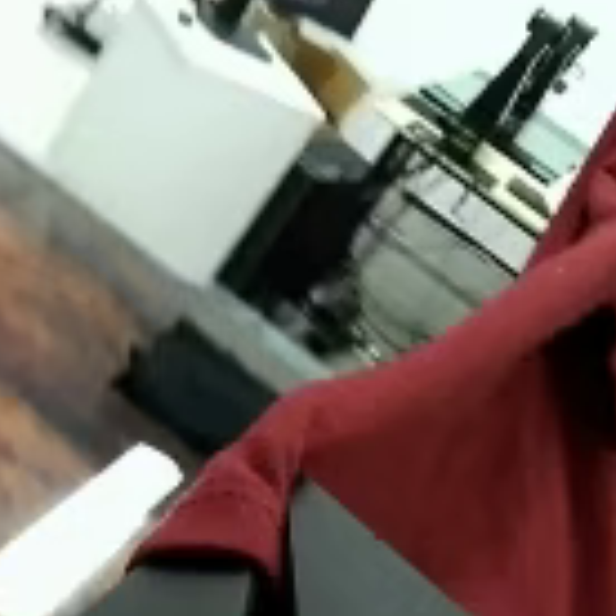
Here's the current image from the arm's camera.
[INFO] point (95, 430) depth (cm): 99.7
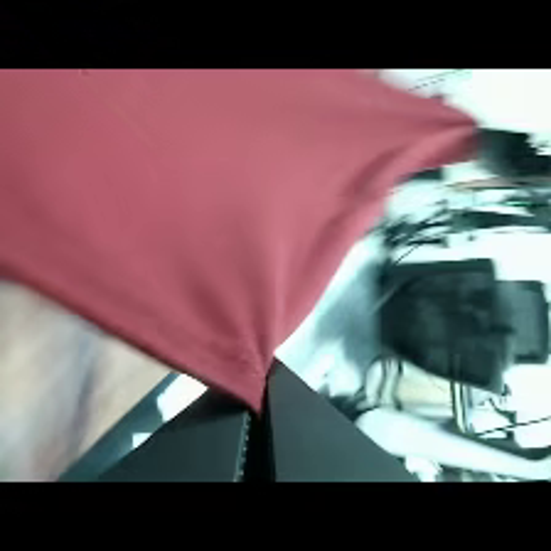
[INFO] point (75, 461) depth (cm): 46.5
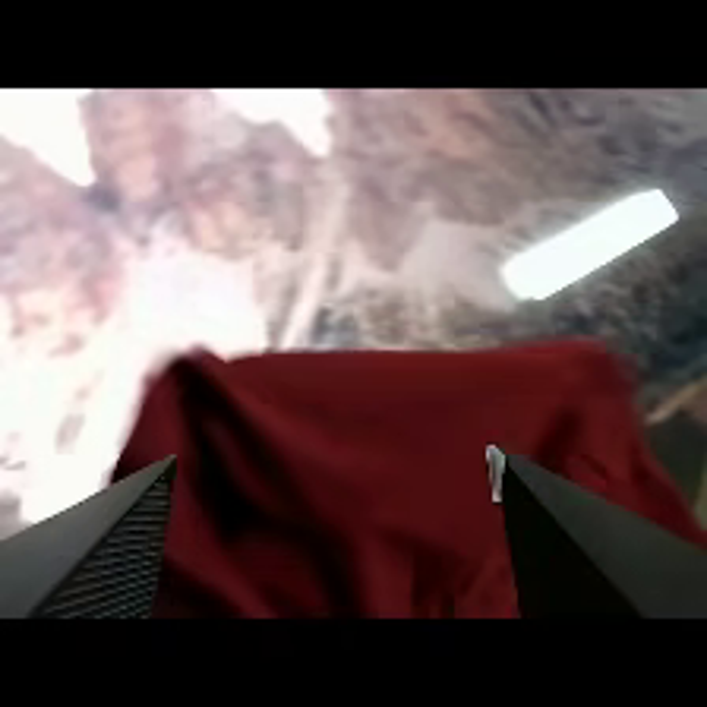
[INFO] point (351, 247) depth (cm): 54.6
